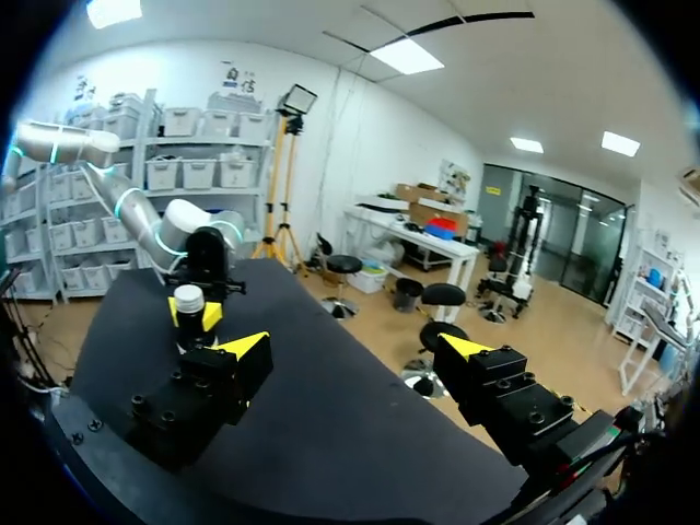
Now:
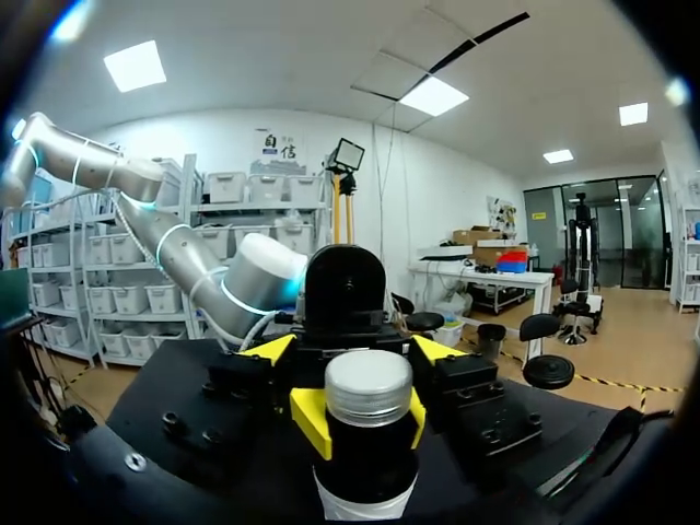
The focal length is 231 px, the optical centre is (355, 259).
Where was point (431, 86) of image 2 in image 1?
[405, 47]
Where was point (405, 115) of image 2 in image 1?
[373, 67]
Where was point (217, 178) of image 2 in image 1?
[173, 113]
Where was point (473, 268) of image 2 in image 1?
[402, 224]
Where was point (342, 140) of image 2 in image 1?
[296, 86]
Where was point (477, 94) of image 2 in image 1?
[454, 65]
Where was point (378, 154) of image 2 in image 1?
[337, 99]
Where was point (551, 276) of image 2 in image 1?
[477, 251]
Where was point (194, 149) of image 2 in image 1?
[156, 80]
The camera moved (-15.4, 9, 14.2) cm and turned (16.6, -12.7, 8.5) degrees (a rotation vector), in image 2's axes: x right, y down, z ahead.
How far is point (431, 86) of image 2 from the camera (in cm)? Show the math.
Match in image 1: (405, 47)
Lens distortion: too large to triangulate
Depth ≈ 161.5 cm
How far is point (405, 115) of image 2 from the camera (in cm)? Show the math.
Match in image 1: (373, 67)
Lens distortion: too large to triangulate
Depth ≈ 224.2 cm
